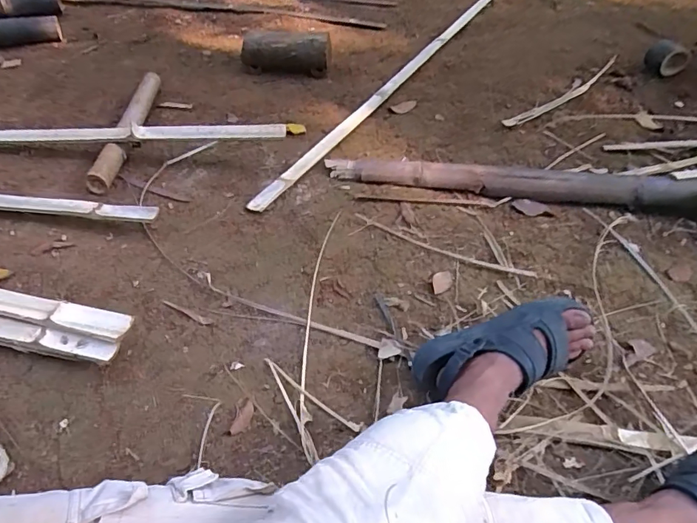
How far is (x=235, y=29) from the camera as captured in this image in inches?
74.88

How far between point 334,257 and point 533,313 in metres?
0.40

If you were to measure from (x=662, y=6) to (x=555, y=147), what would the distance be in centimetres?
136.3

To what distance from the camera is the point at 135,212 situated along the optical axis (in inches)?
38.98

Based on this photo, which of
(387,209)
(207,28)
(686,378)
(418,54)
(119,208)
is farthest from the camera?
(207,28)

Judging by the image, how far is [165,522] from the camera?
0.40 meters

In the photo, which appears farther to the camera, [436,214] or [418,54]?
[418,54]

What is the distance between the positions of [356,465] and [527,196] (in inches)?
35.70

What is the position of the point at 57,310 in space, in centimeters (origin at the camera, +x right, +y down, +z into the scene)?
(-49.0, 8.2, 74.8)

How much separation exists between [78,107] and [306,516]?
4.906 feet

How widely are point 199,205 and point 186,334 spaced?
0.39 meters

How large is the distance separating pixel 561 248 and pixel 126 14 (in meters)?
1.98

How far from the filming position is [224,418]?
2.397 ft

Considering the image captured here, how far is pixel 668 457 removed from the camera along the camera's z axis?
711mm

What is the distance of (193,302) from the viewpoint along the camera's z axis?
0.89 metres

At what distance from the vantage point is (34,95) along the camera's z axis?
1.44m

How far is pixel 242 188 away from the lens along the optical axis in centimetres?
115.5

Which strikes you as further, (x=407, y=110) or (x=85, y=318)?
(x=407, y=110)

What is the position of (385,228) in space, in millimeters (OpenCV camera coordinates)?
(76, -74, 1094)

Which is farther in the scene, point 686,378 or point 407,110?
point 407,110

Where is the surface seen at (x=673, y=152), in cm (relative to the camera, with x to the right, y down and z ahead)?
(84.5, -28.5, 138.8)

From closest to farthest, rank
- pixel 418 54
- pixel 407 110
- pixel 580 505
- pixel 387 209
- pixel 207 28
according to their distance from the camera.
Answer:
1. pixel 580 505
2. pixel 387 209
3. pixel 407 110
4. pixel 418 54
5. pixel 207 28

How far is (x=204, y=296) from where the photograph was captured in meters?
0.90
